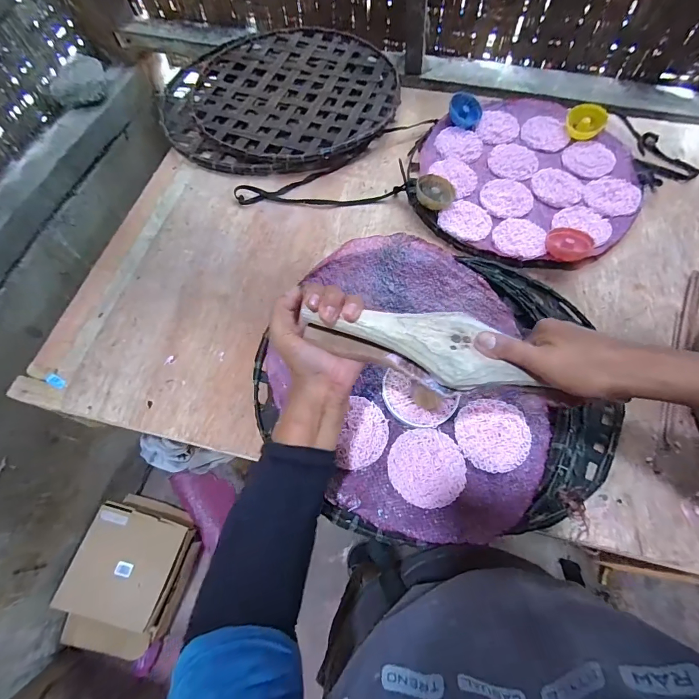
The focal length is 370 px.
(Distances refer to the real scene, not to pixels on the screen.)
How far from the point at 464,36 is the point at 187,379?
2.724ft

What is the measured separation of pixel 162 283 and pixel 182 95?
1.281 ft

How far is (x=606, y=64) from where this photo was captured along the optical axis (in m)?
0.718

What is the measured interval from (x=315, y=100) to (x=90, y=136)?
19.11 inches

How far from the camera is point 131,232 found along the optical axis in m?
0.561

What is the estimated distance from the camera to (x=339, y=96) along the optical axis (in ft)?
2.163

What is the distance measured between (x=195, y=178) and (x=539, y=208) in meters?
0.548

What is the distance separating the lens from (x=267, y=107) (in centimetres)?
65.9

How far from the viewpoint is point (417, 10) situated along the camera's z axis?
0.650m

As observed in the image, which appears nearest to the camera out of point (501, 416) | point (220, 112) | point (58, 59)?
point (501, 416)

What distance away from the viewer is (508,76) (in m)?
0.732

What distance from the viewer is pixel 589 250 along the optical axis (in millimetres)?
512

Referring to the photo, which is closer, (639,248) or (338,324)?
(338,324)

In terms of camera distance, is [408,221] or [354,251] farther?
[408,221]

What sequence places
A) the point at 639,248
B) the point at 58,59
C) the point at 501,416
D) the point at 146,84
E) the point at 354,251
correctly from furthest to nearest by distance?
the point at 146,84 → the point at 58,59 → the point at 639,248 → the point at 354,251 → the point at 501,416

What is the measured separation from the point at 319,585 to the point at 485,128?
1.237 metres

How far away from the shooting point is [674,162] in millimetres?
614

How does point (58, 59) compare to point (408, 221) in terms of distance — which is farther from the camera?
point (58, 59)

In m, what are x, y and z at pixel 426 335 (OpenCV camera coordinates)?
(0.065, -0.012, 0.316)

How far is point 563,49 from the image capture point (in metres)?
0.718

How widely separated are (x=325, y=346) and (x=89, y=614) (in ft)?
3.880

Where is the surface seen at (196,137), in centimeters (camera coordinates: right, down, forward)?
(-25.7, -35.5, 62.3)

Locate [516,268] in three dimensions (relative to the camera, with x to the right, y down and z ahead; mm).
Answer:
(236, -115, 527)
